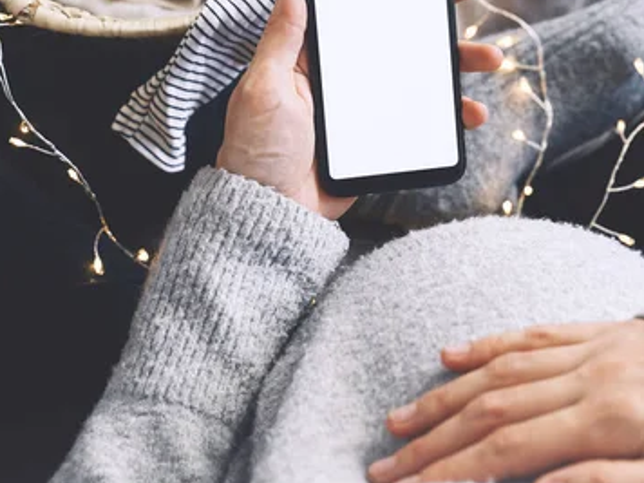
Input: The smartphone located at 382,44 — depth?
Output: 65.1 cm
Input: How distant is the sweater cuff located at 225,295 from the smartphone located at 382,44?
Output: 15.2 cm
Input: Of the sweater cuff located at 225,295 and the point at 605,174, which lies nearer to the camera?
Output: The sweater cuff located at 225,295
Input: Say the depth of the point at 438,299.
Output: 54.6 cm
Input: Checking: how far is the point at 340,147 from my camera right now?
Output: 65.3 cm
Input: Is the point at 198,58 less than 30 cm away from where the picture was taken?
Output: No
